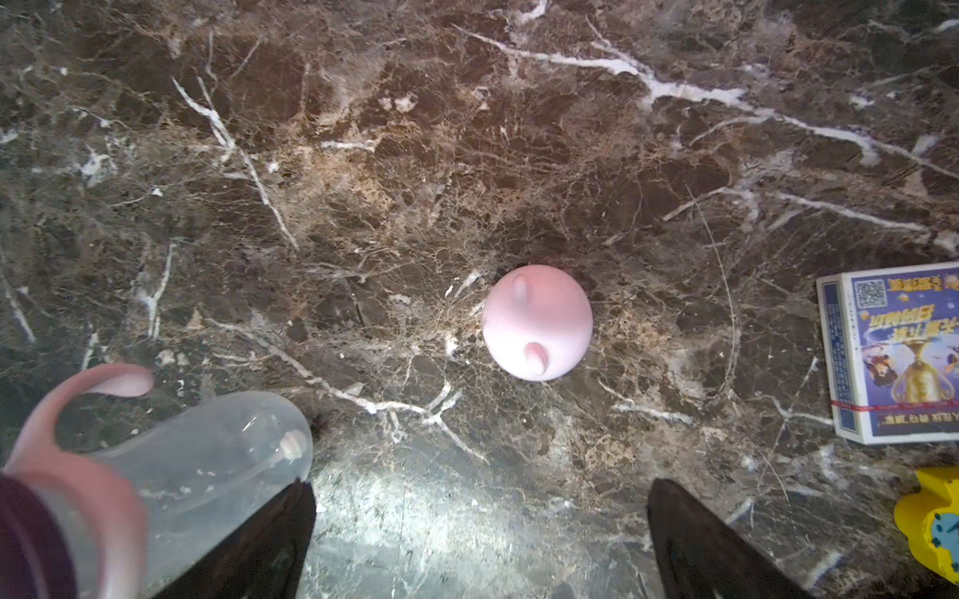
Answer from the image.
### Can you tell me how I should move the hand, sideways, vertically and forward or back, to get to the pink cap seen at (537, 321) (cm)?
right: 3.1, then up: 0.4, then forward: 9.2

